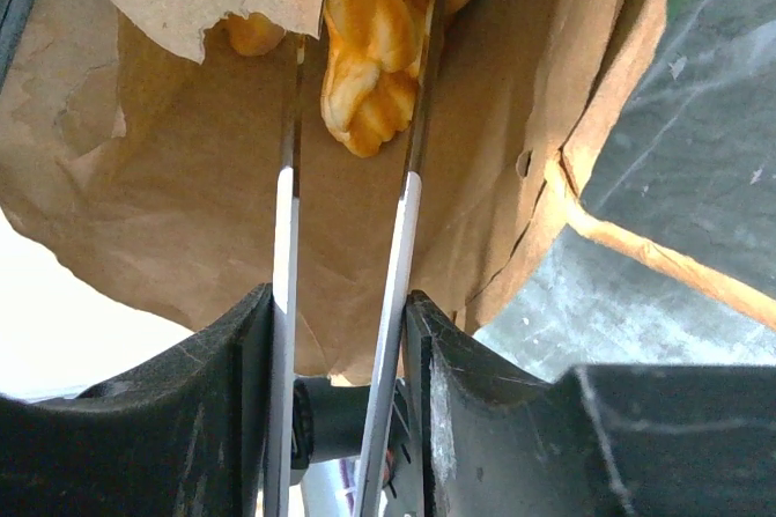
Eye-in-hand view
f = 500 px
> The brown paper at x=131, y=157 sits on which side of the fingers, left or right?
I'm going with left.
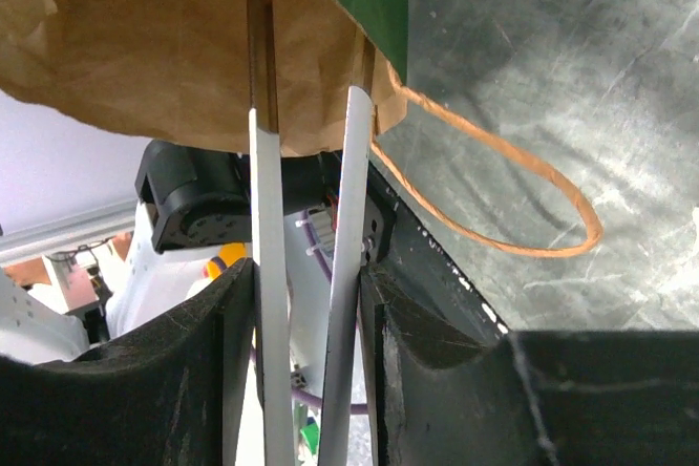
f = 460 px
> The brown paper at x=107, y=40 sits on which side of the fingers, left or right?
I'm going with left.
